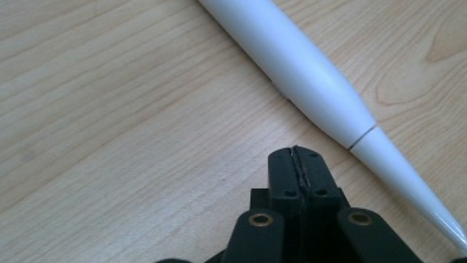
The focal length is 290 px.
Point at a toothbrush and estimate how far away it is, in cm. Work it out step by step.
Pixel: (306, 77)
Edge pixels: (327, 133), (362, 101)
Size in pixels = √((362 − 327)² + (133 − 101)²) = 47 px
Real size ≈ 2.0 cm
Distance from the camera = focal length × real size ÷ size in pixels = 290 × 2.0 ÷ 47 = 12.3 cm
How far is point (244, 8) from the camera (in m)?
0.13
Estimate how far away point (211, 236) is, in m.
0.12
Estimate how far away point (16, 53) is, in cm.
13.7
